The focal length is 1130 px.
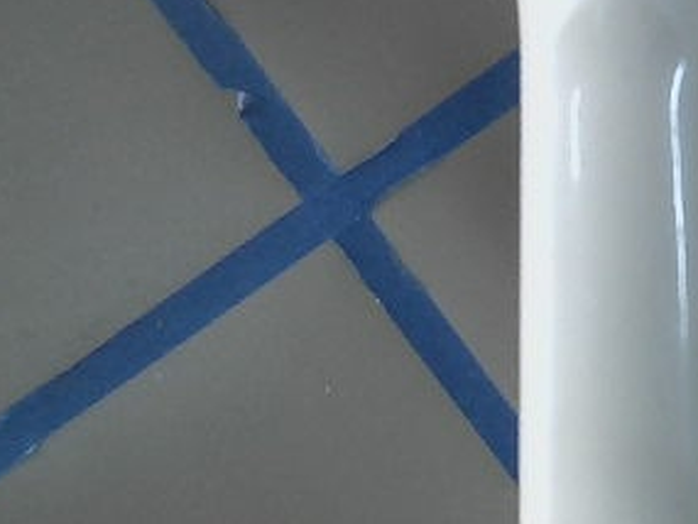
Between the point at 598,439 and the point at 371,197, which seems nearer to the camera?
the point at 598,439

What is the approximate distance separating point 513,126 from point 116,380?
0.10m

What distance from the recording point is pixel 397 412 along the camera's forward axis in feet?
0.86

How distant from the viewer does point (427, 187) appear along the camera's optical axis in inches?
9.84

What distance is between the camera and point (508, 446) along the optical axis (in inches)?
10.31

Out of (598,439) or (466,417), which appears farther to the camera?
(466,417)

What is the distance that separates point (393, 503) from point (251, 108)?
3.78 inches

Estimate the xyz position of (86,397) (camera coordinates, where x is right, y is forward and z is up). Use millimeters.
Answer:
(-57, 263, -30)

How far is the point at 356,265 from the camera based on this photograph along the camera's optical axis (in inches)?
9.99

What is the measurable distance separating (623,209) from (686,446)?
3.0 cm

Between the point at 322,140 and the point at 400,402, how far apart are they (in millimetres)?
62

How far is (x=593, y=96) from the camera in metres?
0.14

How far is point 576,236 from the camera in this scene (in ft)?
0.45

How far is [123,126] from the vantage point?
250 millimetres

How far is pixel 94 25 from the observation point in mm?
246

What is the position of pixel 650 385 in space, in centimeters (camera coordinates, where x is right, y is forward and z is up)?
(3.6, 13.3, -1.5)

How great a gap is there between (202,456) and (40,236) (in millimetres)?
60

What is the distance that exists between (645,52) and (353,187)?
120mm

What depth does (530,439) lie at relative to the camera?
0.464 ft

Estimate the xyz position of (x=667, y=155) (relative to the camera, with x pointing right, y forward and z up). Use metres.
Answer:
(0.039, 0.135, 0.013)
